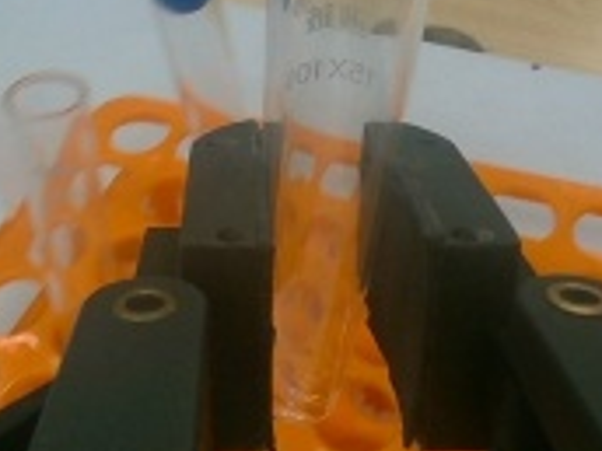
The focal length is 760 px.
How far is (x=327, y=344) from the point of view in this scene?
0.340 feet

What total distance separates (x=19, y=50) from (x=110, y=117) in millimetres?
139

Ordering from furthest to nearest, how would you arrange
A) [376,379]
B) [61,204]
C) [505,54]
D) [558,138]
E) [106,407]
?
[505,54] > [558,138] > [376,379] > [61,204] > [106,407]

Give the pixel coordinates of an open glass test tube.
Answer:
(344, 40)

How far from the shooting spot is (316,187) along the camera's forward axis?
8.5cm

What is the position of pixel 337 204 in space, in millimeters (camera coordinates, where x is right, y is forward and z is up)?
(4, 87, 2)

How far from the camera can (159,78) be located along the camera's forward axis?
323 mm

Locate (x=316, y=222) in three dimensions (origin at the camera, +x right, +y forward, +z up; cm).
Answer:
(0.2, 8.9, 0.0)

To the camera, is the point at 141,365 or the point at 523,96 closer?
the point at 141,365

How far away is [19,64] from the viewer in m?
0.34

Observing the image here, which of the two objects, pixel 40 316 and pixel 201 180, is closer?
pixel 201 180

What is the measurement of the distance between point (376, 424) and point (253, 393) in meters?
0.09

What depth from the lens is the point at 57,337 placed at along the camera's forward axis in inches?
7.11

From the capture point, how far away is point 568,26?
0.36 meters

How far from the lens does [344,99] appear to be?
7.6 centimetres

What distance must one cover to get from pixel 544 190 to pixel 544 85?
12.1cm

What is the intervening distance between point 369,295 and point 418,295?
19mm

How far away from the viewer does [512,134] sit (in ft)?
0.95
